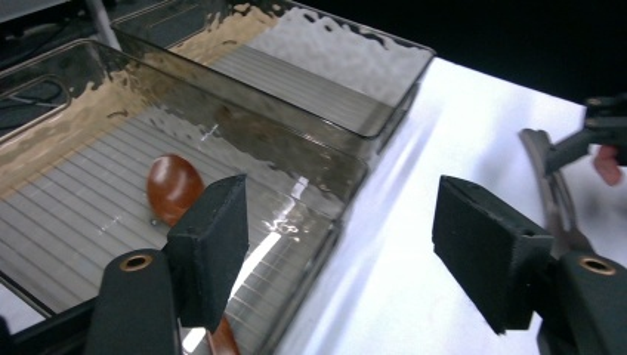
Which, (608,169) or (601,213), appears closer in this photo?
(608,169)

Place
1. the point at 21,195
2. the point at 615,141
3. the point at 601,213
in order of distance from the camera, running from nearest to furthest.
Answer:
the point at 615,141
the point at 21,195
the point at 601,213

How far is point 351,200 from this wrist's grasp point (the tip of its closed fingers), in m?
0.09

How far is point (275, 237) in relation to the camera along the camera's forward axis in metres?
0.25

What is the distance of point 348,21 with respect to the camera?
0.33 metres

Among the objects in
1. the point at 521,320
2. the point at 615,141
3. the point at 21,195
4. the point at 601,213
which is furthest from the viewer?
the point at 601,213

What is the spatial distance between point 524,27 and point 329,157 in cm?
60.3

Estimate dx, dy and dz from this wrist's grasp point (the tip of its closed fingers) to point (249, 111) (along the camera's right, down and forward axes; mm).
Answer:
(-55, -54, 113)

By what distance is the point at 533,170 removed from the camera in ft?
1.05

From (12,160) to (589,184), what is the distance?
20.31 inches

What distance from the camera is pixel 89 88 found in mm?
283

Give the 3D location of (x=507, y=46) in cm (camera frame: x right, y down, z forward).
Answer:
(38.3, -25.8, 62.7)

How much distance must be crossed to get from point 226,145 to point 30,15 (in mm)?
1931

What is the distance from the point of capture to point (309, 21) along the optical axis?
0.35m

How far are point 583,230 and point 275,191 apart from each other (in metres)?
0.27

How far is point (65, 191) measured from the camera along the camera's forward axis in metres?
0.26

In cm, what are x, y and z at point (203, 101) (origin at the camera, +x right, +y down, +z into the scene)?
(-8.4, -5.8, 24.4)

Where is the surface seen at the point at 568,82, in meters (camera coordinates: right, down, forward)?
(0.493, -0.185, 0.615)

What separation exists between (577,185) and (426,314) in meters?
0.22

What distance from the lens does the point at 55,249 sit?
0.23m

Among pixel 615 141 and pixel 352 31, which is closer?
pixel 615 141

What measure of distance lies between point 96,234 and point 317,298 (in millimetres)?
169

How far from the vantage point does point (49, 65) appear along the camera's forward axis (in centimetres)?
24.9

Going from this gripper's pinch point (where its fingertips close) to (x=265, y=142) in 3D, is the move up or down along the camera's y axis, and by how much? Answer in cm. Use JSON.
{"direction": "up", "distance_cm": 3.4}

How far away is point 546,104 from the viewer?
1.302 feet

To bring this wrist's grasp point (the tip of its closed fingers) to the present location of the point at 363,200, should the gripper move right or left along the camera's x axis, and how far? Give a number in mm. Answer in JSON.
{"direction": "right", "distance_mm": 33}

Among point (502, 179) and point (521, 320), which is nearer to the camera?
point (521, 320)
